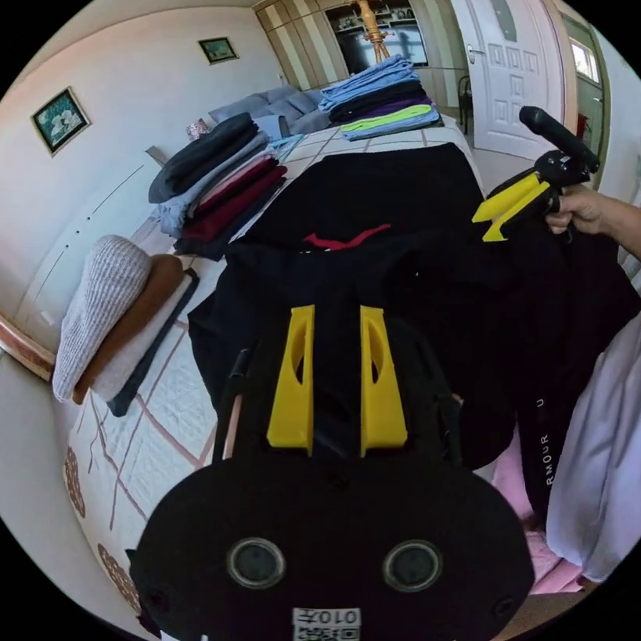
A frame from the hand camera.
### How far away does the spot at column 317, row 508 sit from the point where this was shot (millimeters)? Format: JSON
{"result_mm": 42}

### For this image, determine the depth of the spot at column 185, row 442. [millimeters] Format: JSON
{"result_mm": 314}

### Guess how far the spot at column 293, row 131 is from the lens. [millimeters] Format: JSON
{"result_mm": 1953}

